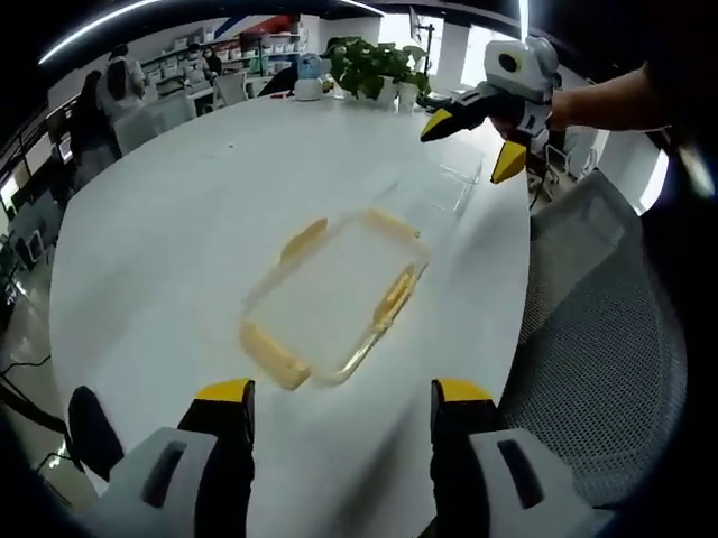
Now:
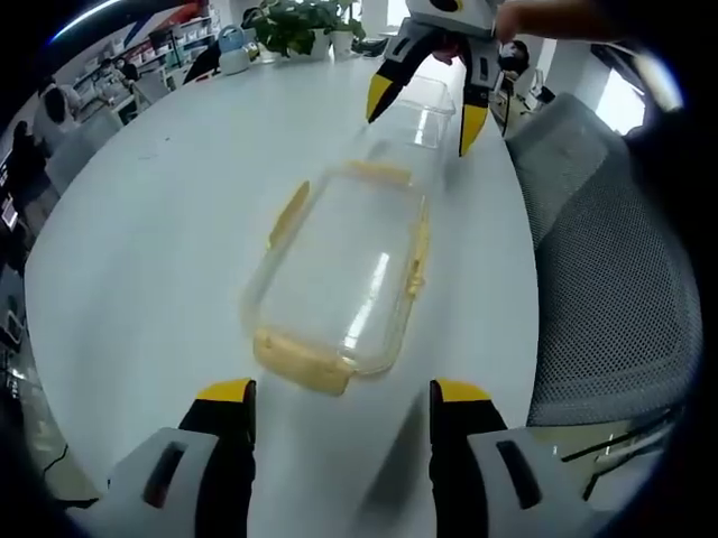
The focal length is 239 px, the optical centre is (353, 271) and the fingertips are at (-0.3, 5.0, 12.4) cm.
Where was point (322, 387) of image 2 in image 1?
[282, 378]
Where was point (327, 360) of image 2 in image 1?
[293, 358]
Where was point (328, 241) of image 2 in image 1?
[327, 271]
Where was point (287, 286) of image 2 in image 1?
[283, 296]
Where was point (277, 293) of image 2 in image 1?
[273, 299]
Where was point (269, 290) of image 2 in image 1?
[267, 297]
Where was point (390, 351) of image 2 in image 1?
[348, 368]
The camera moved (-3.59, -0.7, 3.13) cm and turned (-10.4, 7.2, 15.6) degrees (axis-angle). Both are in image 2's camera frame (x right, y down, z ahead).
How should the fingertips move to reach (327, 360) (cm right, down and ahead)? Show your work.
Same point in image 1: (293, 358)
Lens distortion: small
Without the rotation = (293, 358) rotated by (10.4, -7.2, -15.6) degrees = (284, 330)
Parallax in x = 284 - 327 = -43 px
Pixels from centre = 284 - 353 = -69 px
Depth = (focal length × move right - pixels from centre × move ahead) / parallax = (239 × (-3.59) - (-69) × 3.13) / (-43) = (-858.01 - (-215.97)) / (-43) = -642.04 / (-43) = 14.9 cm
Right of the camera ≈ -1.7 cm
Down from the camera ≈ 5.9 cm
Offset = (right, down, depth) - fingertips = (-1.7, 5.9, 14.9) - (-0.3, 5.0, 12.4) = (-1.4, 0.9, 2.5) cm
Would the fingertips close on that exact spot? no
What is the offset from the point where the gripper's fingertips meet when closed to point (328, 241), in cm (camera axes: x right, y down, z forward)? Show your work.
Same point in image 1: (327, 271)
Lens distortion: small
Without the rotation = (327, 271) rotated by (10.4, -7.2, -15.6) degrees = (291, 239)
Parallax in x = 291 - 328 = -37 px
Pixels from centre = 291 - 353 = -62 px
Depth = (focal length × move right - pixels from centre × move ahead) / parallax = (239 × (-3.59) - (-62) × 3.13) / (-37) = (-858.01 - (-194.06)) / (-37) = -663.95 / (-37) = 17.9 cm
Right of the camera = (x - centre x) × depth / focal length = (328 - 353) × 17.9 / 239 = -1.9 cm
Down from the camera = (y - centre y) × depth / focal length = (241 - 271) × 17.9 / 239 = -2.2 cm
Offset = (right, down, depth) - fingertips = (-1.9, -2.2, 17.9) - (-0.3, 5.0, 12.4) = (-1.6, -7.2, 5.5) cm
Would the fingertips close on that exact spot? no
